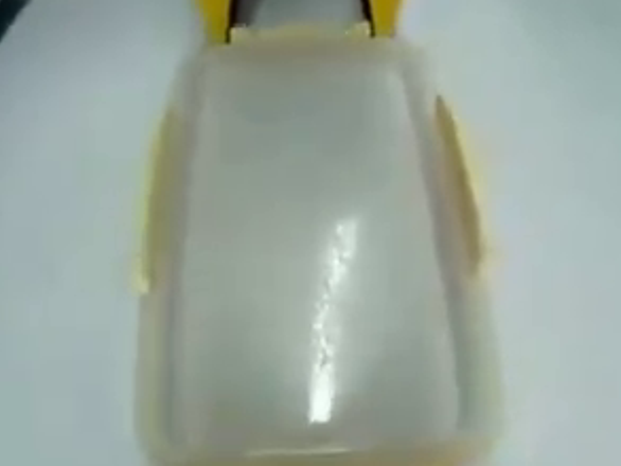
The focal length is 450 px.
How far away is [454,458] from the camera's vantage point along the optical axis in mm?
119

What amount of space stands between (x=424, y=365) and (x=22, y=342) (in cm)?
14.3

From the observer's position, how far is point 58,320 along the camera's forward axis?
0.141 meters

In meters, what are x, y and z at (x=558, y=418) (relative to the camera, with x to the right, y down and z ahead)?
(0.084, 0.061, 0.124)

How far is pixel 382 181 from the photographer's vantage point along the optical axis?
162mm

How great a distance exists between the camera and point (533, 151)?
0.570ft

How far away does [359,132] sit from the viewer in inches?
6.81

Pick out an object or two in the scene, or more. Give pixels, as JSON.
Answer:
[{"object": "clear plastic food container", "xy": [314, 253]}]

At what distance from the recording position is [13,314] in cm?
14.2

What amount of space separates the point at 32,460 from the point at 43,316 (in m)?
0.053

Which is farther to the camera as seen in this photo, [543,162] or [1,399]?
[543,162]

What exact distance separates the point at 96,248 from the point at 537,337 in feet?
0.531

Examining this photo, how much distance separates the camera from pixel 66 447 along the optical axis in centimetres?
12.1

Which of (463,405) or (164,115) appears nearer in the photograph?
(463,405)

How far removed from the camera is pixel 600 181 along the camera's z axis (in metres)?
0.168

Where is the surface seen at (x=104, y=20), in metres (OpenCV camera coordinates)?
(-0.119, -0.127, 0.221)

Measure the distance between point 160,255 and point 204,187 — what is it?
30 mm

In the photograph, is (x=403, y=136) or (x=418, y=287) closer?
(x=418, y=287)
